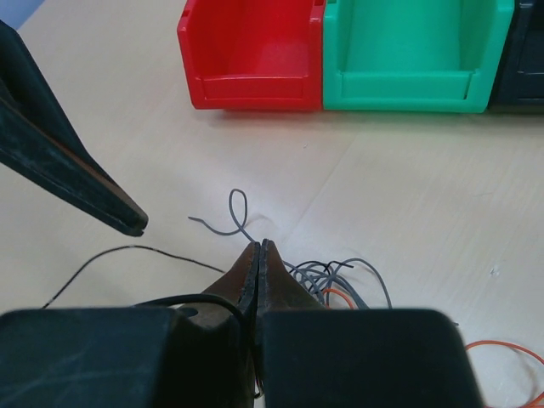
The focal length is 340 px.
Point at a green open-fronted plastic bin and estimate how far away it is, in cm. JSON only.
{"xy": [397, 54], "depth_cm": 30.5}
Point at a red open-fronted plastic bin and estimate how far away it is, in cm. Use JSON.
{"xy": [252, 53], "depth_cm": 34.5}
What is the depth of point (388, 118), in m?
0.29
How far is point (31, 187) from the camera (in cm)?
35.4
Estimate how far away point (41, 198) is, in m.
0.34
